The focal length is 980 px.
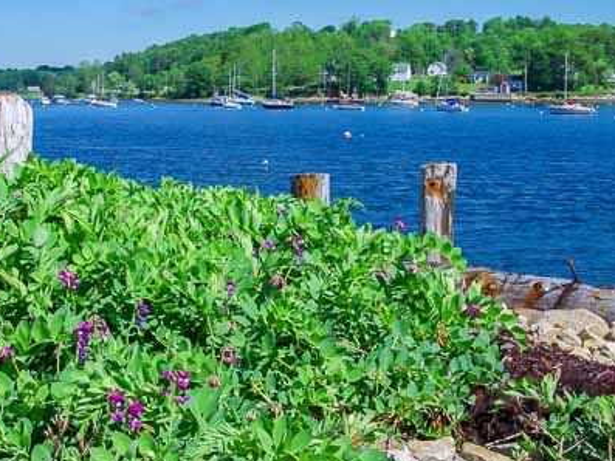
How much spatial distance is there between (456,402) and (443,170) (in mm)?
6399

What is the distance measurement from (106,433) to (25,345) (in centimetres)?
75

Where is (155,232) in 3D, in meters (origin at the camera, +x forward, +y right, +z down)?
(5.99, -0.94, 0.02)

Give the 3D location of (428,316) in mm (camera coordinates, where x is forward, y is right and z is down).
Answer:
(6222, 741, 531)

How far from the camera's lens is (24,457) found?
14.1ft

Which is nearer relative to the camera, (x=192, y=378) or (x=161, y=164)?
(x=192, y=378)

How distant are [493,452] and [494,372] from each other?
531mm

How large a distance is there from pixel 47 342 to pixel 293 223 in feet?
7.16

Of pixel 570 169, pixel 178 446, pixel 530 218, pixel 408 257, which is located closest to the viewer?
pixel 178 446

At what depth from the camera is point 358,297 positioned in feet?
19.8

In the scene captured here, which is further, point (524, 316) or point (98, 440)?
point (524, 316)

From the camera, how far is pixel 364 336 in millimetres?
6134

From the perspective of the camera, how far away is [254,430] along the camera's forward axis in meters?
3.78

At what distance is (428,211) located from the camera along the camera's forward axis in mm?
11965

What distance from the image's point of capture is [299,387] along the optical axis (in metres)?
5.28

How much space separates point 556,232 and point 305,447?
83.2 ft

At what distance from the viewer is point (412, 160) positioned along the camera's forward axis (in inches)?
2270

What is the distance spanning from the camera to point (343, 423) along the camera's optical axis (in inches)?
197

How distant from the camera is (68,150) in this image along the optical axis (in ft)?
212

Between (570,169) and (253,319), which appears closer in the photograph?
(253,319)

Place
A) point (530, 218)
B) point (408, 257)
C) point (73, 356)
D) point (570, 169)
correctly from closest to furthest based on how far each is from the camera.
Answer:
point (73, 356)
point (408, 257)
point (530, 218)
point (570, 169)

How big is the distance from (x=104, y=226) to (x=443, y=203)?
6606 mm

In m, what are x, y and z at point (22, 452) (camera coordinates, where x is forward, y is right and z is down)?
(4.29, -1.27, 0.99)
